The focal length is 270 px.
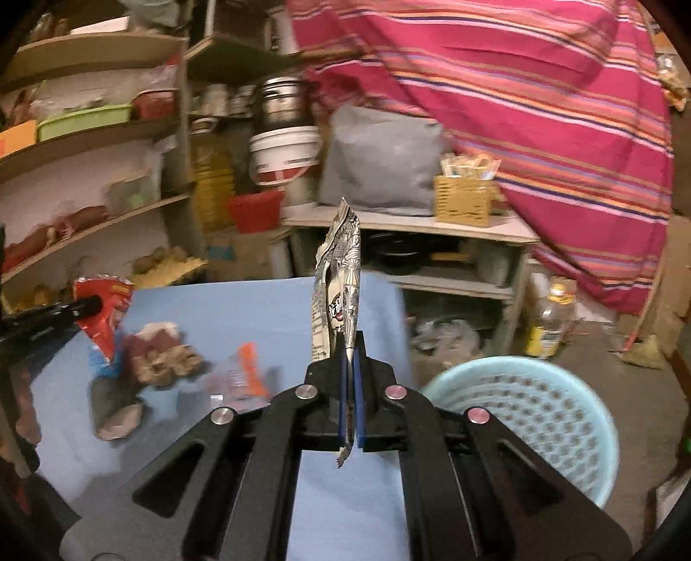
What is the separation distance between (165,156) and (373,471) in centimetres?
115.5

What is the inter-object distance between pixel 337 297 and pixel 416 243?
0.79 m

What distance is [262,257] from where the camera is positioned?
82.3 centimetres

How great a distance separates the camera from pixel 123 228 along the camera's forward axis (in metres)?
0.79

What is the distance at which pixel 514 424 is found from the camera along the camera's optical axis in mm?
287

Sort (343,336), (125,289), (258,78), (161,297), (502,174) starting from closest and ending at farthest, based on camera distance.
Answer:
(343,336), (125,289), (161,297), (502,174), (258,78)

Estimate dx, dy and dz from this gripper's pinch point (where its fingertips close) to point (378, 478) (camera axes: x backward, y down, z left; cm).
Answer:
(-5.7, 14.6, -2.9)

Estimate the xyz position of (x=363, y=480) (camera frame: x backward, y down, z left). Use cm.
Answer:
(-18.6, 18.4, -1.7)

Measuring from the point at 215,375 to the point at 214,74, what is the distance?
1264 millimetres

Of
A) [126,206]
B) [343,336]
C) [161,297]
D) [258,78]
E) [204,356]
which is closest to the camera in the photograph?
[343,336]

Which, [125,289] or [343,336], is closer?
[343,336]

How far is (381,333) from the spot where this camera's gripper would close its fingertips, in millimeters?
273

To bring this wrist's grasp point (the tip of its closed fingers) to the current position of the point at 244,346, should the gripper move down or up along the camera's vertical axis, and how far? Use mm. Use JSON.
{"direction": "down", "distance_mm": 51}

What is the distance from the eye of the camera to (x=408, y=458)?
5.2 cm

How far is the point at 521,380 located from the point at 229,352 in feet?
1.37

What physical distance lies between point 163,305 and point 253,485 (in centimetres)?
61.8

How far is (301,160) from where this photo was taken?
39.04 inches

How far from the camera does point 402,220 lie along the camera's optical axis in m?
0.76

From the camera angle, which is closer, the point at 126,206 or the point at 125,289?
the point at 125,289

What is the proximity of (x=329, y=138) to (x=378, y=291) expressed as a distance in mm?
851

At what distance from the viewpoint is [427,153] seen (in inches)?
27.57

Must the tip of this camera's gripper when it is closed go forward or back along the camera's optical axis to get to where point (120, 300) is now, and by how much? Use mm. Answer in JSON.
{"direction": "forward", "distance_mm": 75}

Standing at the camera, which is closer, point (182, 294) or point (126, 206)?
point (182, 294)

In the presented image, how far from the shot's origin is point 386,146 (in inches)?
29.32

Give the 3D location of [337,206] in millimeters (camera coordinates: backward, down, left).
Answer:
(-1013, -265, 31)

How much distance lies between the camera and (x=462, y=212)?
67.2 cm

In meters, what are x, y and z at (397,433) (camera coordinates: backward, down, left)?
(-0.063, 0.044, -0.015)
